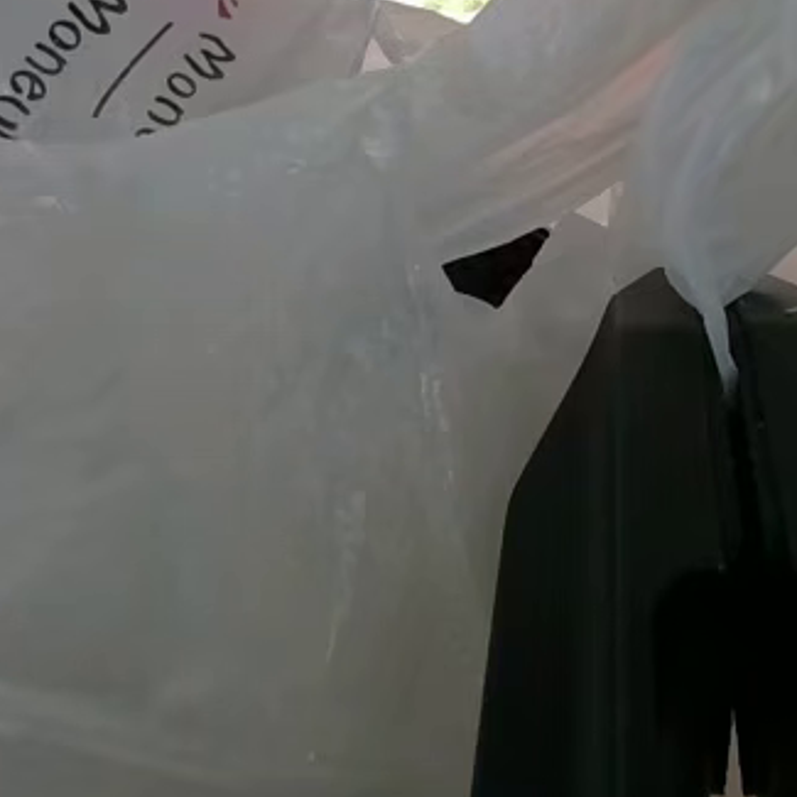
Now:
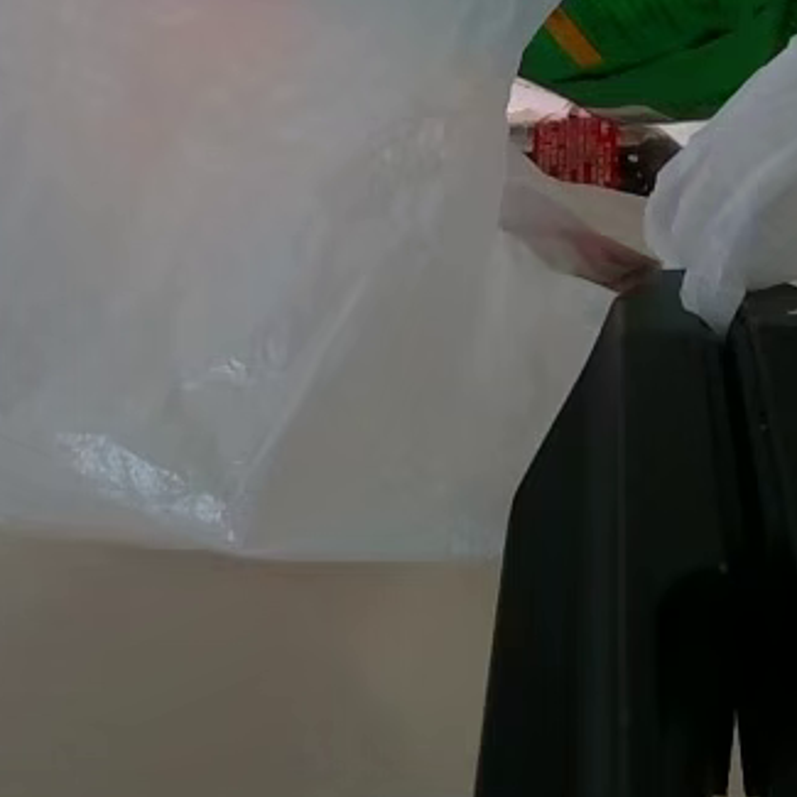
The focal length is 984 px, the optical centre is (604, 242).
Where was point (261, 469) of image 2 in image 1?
hidden
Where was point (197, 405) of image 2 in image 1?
hidden
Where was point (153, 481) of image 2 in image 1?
hidden
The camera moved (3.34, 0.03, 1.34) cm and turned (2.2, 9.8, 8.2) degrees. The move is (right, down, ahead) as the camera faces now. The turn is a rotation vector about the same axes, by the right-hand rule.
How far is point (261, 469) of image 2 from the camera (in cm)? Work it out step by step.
In image 1: hidden, so can't triangulate
Depth ≈ 11.2 cm
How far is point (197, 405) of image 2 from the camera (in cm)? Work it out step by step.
In image 1: hidden, so can't triangulate
Depth ≈ 11.5 cm
